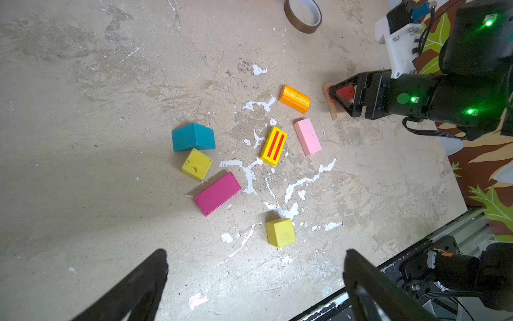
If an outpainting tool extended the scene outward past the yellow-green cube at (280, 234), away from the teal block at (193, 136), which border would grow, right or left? right
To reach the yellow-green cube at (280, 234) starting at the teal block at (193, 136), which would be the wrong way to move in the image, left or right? left
